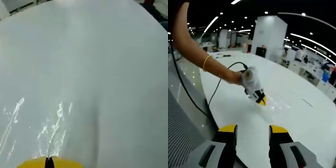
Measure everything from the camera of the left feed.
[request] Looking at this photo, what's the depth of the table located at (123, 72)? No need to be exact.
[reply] Estimated at 0.21 m.
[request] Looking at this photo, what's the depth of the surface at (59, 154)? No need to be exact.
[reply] Estimated at 0.15 m.
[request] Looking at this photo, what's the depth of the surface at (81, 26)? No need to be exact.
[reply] Estimated at 0.33 m.
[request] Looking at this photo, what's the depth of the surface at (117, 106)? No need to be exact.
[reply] Estimated at 0.18 m.
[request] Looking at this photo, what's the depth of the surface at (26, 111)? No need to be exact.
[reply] Estimated at 0.20 m.
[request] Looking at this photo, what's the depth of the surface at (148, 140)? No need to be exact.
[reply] Estimated at 0.14 m.
